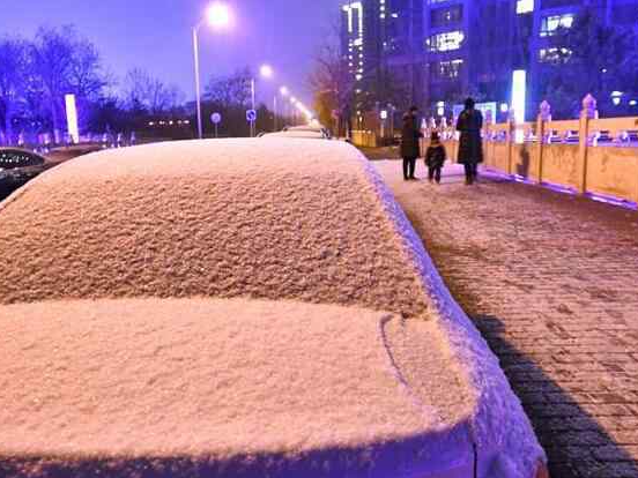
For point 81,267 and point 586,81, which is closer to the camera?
point 81,267

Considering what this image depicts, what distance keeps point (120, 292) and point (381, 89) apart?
58.6 metres

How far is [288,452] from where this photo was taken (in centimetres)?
108

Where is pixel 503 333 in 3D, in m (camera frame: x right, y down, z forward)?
(1.41, 0.73, 4.69)

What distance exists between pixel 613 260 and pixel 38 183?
6509mm

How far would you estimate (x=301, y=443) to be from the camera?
1104 millimetres

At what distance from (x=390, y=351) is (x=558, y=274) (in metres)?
5.45

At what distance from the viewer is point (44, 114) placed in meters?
59.1

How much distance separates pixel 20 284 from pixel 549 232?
8120 mm

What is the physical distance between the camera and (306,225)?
7.30ft

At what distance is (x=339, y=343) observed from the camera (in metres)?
1.60

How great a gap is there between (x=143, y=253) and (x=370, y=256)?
847 mm

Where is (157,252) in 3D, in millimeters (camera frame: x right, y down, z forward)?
(-613, 51, 2100)

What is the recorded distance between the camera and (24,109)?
59439 millimetres

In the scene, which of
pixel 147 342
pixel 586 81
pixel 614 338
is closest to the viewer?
pixel 147 342

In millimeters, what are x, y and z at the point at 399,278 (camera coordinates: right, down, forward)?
(272, 137, 2038)

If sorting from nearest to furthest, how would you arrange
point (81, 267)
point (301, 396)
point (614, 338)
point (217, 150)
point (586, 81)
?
point (301, 396) < point (81, 267) < point (217, 150) < point (614, 338) < point (586, 81)

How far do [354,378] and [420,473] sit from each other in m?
0.31

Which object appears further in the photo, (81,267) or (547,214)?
(547,214)

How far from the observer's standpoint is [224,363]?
1.43 m

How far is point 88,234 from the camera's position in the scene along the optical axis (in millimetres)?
2171

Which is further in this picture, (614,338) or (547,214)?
(547,214)

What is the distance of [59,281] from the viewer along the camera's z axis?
1992 mm
